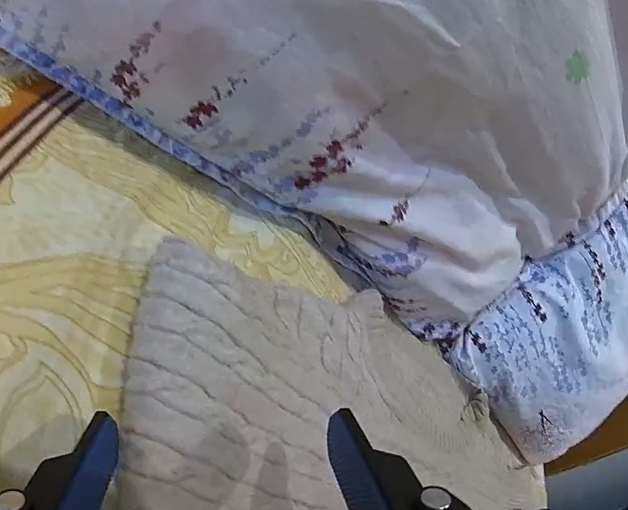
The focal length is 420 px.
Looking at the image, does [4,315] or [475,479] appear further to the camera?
[475,479]

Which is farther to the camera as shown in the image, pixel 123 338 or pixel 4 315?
pixel 123 338

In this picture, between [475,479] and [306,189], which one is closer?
[306,189]

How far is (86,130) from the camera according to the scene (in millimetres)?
168

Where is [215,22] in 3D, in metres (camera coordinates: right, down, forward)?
(-0.033, -0.092, 0.141)

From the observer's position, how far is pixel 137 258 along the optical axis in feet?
0.515

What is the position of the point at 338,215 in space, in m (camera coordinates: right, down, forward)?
(0.014, -0.022, 0.237)

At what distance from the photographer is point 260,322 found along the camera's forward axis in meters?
0.176

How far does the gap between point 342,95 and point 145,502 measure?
0.174m

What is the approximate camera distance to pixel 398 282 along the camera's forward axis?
0.909ft

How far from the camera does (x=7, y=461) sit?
3.18 inches

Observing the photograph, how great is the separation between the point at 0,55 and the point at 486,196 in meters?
0.289

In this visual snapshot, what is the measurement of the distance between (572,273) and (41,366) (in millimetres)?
417

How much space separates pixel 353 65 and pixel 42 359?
0.538 ft

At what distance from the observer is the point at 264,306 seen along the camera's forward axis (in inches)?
7.25

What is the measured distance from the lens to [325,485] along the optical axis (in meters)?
0.165

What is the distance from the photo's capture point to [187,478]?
0.365 ft

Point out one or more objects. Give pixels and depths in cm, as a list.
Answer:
- sweater [228,349]: 15.3 cm
